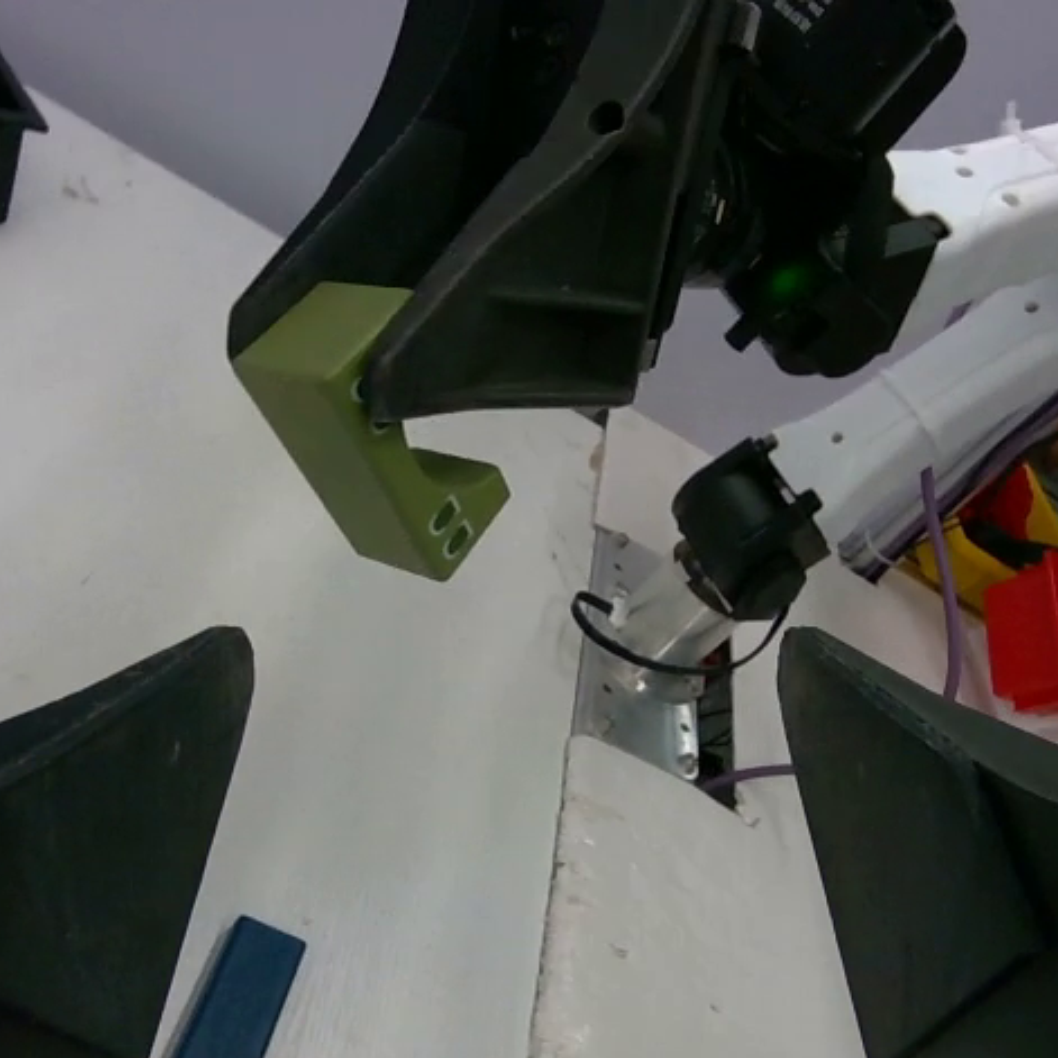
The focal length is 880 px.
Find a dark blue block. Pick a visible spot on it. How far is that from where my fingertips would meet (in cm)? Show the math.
Where the fingertips would meet: pixel (504, 690), depth ≈ 14.8 cm
Dark blue block: pixel (241, 998), depth ≈ 32.5 cm
Forward = object depth - fingertip depth = 32.5 - 14.8 = 17.7 cm
Right of the fingertips ≈ -10.9 cm
Down from the fingertips ≈ 14.5 cm
Total distance = √(forward² + right² + down²) = √(17.7² + (-10.9)² + 14.5²) = 25.3 cm
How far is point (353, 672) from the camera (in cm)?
47.4
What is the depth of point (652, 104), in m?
0.198
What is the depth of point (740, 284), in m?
0.327
